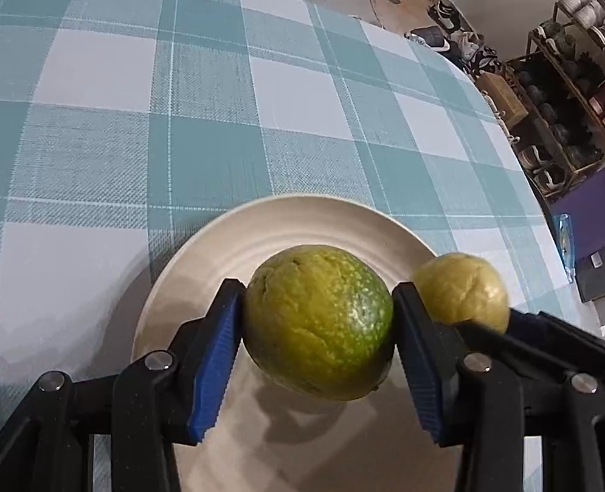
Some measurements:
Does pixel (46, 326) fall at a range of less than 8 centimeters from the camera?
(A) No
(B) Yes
A
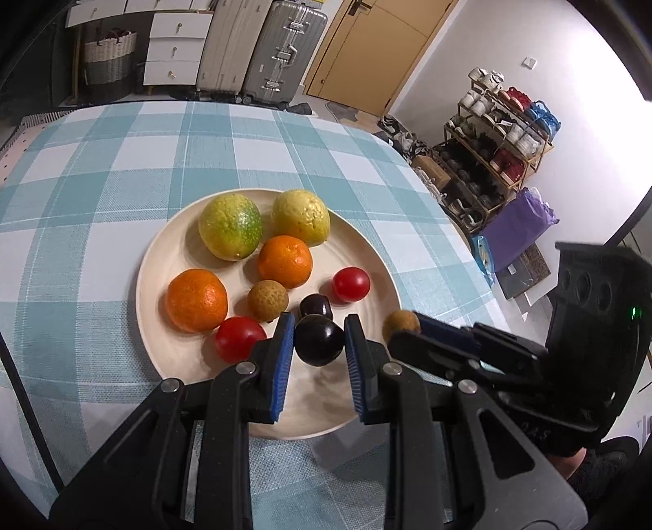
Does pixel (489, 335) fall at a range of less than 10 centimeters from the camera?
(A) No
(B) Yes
A
